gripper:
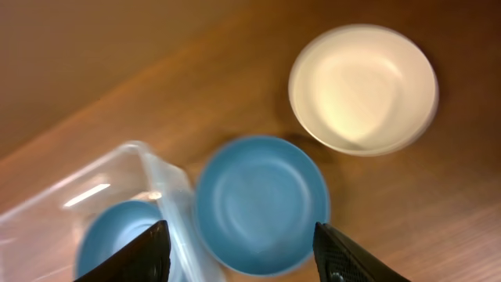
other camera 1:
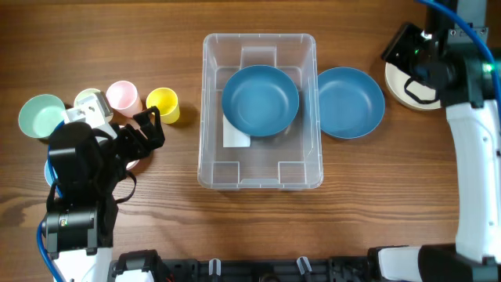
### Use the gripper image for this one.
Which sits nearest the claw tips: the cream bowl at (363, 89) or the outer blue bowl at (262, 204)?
the outer blue bowl

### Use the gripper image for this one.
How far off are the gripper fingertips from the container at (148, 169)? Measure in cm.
approximately 25.6 cm

